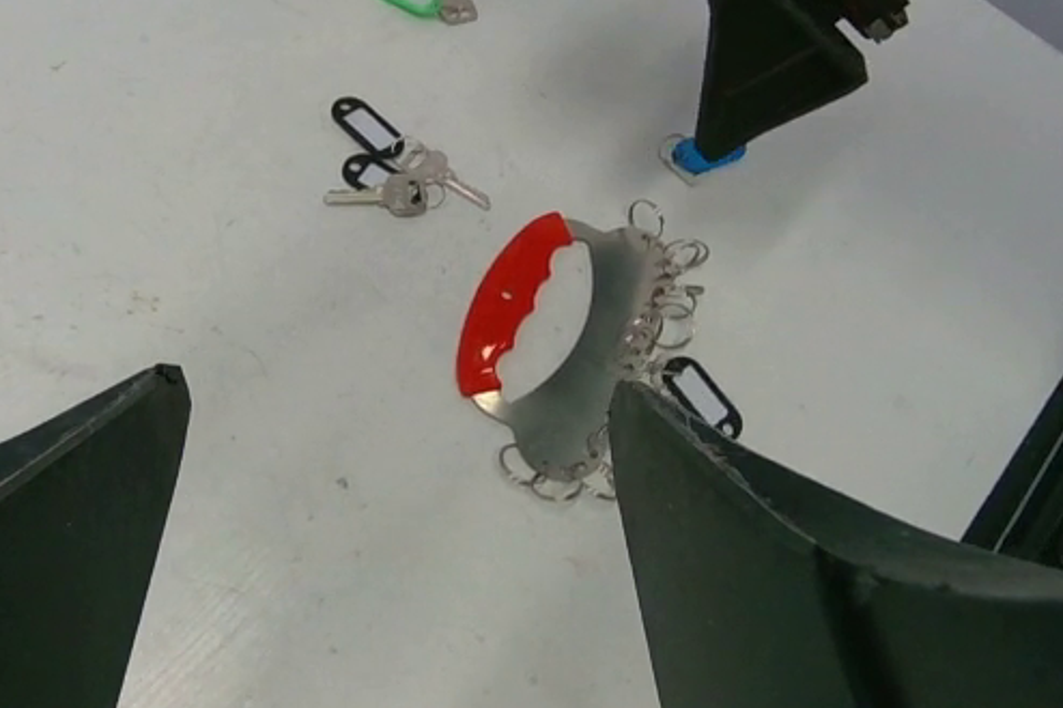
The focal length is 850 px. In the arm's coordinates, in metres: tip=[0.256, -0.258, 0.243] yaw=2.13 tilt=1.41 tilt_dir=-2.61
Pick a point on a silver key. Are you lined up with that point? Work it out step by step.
Silver key: at (399, 192)
Going straight down, the gripper lands at: (323, 615)
Error right in the image ≈ 0.024 m
Error up in the image ≈ 0.210 m
Image right, in the arm's axes = (cos(yaw), sin(yaw)) = (cos(2.13), sin(2.13)) = (-0.531, 0.848)
Image up, in the arm's axes = (-sin(yaw), cos(yaw)) = (-0.848, -0.531)
Move = error right × image right + error up × image up = 0.024 × (-0.531, 0.848) + 0.210 × (-0.848, -0.531) = (-0.191, -0.091) m
New position = tip + move = (0.256, -0.258) + (-0.191, -0.091) = (0.065, -0.349) m
Distance to move = √((-0.191)² + (-0.091)²) = 0.212 m
Lined up (within 0.02 m)? 0.212 ≥ 0.02, so no
